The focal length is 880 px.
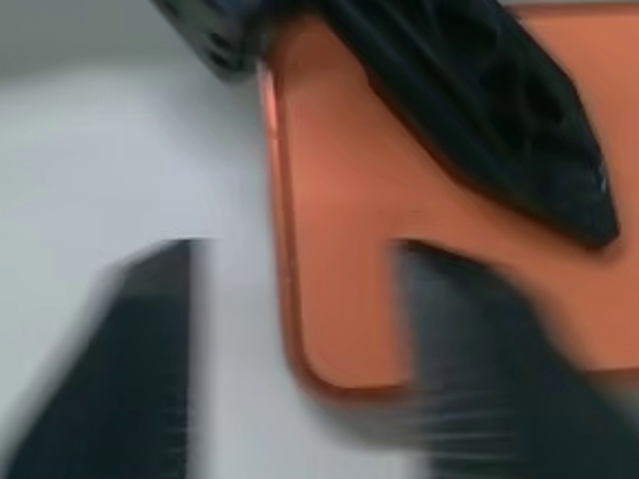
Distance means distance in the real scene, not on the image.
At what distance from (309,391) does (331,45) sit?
0.229ft

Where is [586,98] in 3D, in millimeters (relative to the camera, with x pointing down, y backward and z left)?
(-28, -176, -51)

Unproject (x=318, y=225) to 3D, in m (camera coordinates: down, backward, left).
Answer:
(-0.003, -0.164, 0.001)

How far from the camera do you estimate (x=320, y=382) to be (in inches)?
5.95

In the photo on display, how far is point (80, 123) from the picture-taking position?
7.67 inches

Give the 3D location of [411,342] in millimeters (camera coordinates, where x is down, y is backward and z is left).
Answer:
(11, -92, -9)

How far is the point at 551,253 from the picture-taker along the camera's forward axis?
0.164 m

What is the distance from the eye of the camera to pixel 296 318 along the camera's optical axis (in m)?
0.157

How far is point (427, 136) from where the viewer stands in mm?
167

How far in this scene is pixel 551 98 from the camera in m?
0.164

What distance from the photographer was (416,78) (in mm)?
163

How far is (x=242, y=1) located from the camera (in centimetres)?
15.8

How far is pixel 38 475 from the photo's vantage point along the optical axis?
0.064 metres

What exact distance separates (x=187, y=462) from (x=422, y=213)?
4.05 inches
